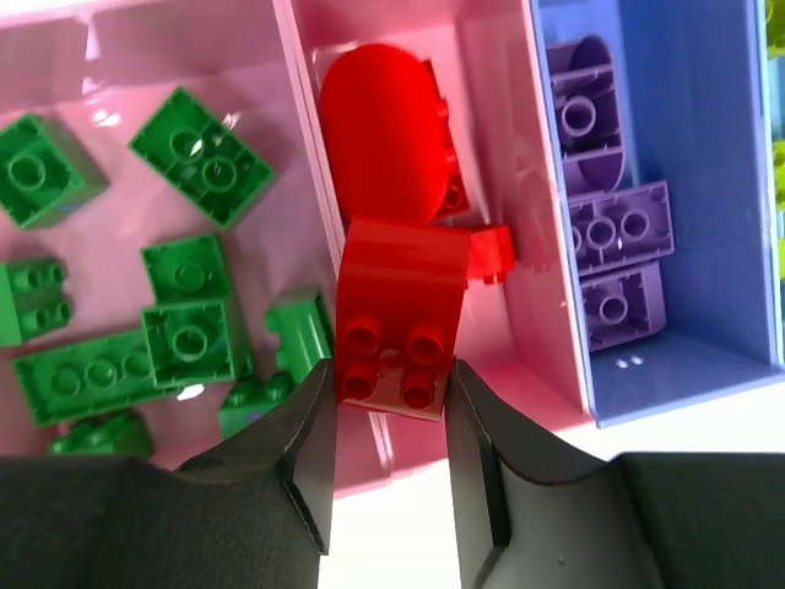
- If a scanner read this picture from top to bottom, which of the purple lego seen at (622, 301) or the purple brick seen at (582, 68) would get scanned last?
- The purple lego.
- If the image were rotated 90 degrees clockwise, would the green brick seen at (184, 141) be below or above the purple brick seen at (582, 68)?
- Above.
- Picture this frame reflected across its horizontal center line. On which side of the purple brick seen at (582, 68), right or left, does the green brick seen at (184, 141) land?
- Left.
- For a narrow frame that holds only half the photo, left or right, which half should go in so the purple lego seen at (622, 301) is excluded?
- Left.
